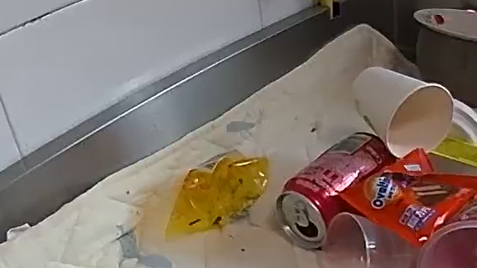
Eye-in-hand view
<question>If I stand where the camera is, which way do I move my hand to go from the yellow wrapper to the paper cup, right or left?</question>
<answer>right</answer>
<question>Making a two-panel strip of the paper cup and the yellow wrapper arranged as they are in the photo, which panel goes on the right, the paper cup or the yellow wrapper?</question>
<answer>the paper cup</answer>
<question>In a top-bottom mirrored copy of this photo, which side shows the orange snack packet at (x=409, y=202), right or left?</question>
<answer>right</answer>
